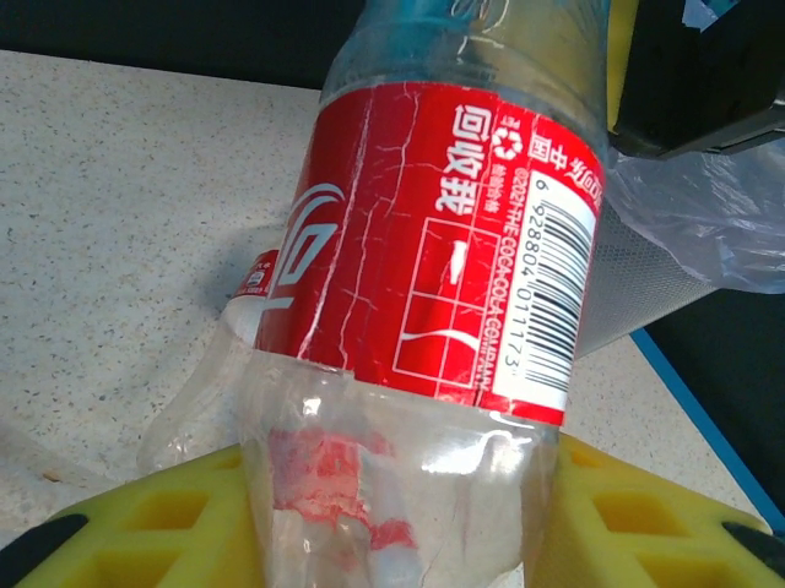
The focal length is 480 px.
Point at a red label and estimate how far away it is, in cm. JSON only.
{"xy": [429, 278], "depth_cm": 6.7}
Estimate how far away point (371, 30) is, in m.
0.080
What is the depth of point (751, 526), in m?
0.061
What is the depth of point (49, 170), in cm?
33.6
